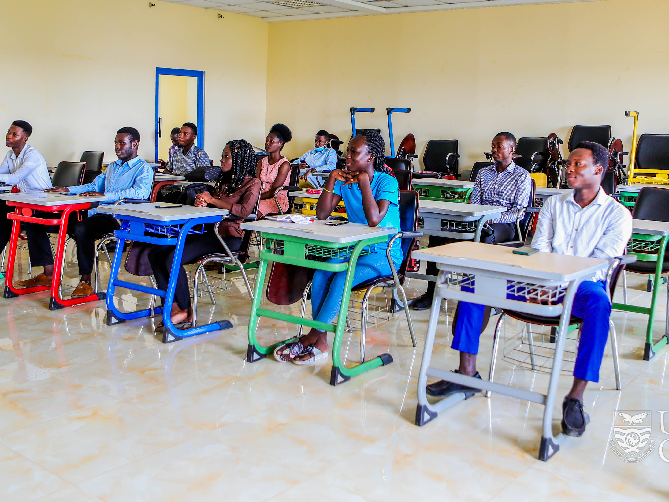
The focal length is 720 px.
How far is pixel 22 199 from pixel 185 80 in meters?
8.72

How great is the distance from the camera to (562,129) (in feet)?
27.4

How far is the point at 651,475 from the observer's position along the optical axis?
8.00 ft

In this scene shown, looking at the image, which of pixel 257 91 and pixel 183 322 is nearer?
pixel 183 322

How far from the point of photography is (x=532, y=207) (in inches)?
203

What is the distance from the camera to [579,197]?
317 centimetres

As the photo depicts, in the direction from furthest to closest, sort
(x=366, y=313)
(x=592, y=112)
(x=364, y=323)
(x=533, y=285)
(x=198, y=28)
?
(x=198, y=28) > (x=592, y=112) > (x=366, y=313) > (x=364, y=323) > (x=533, y=285)

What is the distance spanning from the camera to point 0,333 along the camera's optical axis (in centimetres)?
413

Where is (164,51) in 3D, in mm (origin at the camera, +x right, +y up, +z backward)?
(-2223, 2619, -9543)

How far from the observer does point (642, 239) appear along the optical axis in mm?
3803

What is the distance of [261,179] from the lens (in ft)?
19.3

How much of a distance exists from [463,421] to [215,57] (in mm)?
8343

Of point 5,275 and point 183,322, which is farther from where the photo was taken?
point 5,275

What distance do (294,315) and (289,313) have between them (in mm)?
737

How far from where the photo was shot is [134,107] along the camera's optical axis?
9327 mm

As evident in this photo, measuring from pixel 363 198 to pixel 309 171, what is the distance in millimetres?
4173

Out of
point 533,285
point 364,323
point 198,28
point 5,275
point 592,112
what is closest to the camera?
point 533,285

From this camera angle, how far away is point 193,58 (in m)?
9.90

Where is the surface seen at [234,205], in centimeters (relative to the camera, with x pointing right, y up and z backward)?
(-61, 28, -444)

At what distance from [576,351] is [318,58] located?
306 inches

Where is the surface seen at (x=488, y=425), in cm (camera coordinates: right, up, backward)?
(63, -71, -288)

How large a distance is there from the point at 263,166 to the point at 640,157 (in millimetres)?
4228

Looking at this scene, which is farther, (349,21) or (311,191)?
(349,21)
